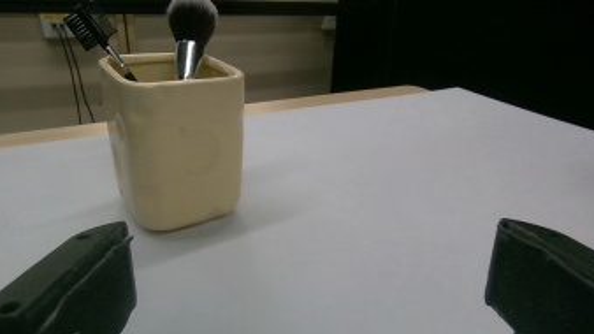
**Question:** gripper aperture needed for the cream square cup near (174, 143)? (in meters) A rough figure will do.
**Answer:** Something like 0.09 m.

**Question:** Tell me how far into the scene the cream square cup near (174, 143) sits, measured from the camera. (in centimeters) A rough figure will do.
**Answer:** Maybe 24 cm.

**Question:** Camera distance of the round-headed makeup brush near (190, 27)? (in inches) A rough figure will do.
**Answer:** Maybe 11 in.

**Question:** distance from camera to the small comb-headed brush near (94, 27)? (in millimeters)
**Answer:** Roughly 250 mm from the viewpoint.

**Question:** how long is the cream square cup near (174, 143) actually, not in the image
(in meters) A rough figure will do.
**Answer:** Estimated 0.13 m.

